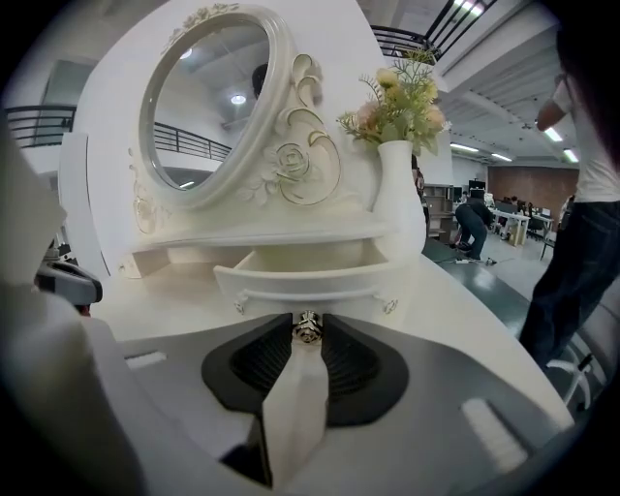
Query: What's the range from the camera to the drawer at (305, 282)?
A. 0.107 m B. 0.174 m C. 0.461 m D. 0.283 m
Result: A. 0.107 m
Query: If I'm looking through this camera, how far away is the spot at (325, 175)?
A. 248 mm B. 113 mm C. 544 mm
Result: A. 248 mm
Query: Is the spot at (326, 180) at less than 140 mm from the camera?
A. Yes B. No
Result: B. No
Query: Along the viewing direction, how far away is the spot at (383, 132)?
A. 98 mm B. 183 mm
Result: B. 183 mm
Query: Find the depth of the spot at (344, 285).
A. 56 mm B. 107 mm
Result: B. 107 mm
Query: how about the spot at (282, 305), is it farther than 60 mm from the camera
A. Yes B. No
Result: A. Yes
